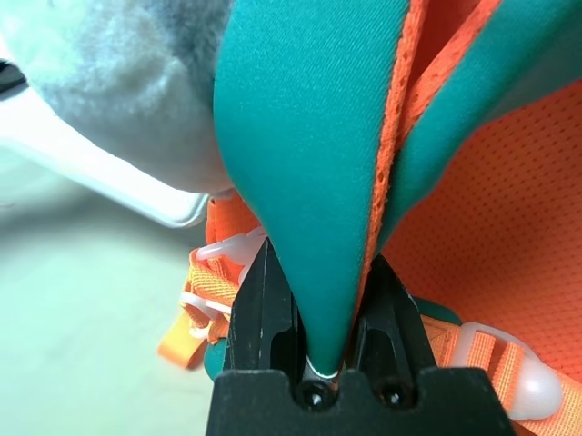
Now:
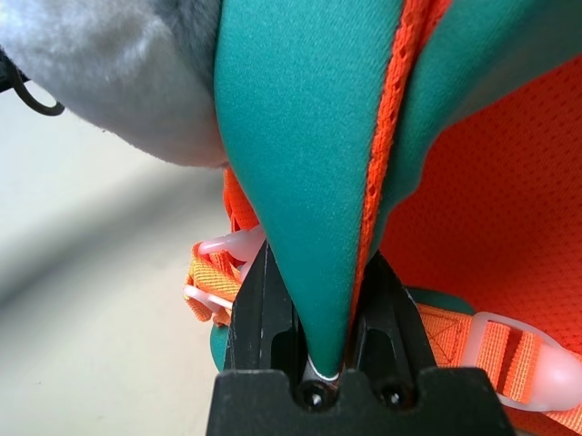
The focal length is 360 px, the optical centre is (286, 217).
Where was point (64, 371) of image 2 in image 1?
out of view
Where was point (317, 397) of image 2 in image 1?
on the gripper
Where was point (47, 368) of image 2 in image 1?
out of view
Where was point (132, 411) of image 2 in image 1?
out of view
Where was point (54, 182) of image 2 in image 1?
out of view
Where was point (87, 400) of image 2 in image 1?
out of view
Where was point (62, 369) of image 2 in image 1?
out of view
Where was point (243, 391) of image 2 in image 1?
on the gripper
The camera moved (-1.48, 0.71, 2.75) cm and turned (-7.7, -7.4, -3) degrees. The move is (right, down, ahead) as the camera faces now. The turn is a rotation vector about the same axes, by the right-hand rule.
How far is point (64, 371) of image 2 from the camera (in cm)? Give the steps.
Match in image 1: out of view, so can't triangulate
Depth: about 23.6 cm
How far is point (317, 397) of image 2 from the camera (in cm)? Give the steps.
Match in image 1: it moves with the camera, so can't triangulate
Depth: about 6.6 cm
